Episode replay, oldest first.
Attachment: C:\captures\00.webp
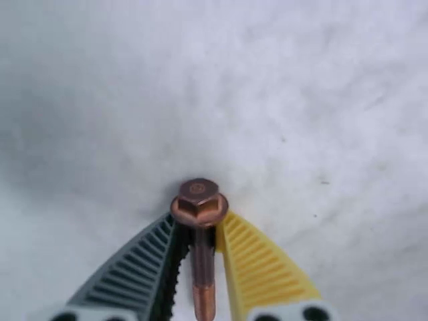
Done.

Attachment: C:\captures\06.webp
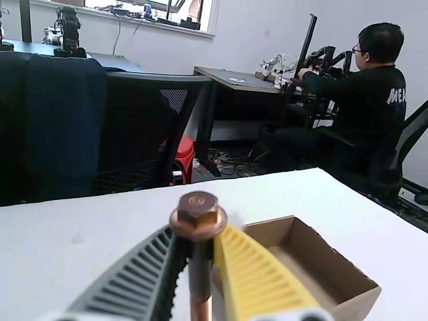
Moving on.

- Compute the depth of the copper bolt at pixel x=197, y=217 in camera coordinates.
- 111 mm.
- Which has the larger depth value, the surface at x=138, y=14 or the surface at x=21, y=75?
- The surface at x=138, y=14.
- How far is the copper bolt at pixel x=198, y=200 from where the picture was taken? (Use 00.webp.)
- 100 mm.
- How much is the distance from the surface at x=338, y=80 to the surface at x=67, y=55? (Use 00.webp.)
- 85 mm.
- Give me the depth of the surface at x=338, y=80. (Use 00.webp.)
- 96 mm.
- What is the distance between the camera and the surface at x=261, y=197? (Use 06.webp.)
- 580 mm.
